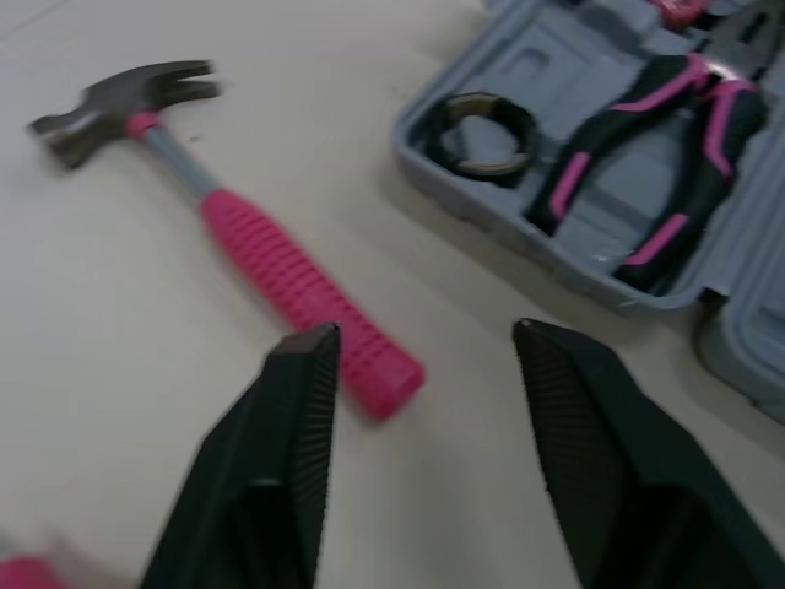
Would the tool case located at (559, 58) survive a crop that discards the left half of the image? -> yes
Suppose someone pokes the tool case located at (559, 58) so it slides left in the picture; does it go away from the centre or toward the centre of the frame? -> toward the centre
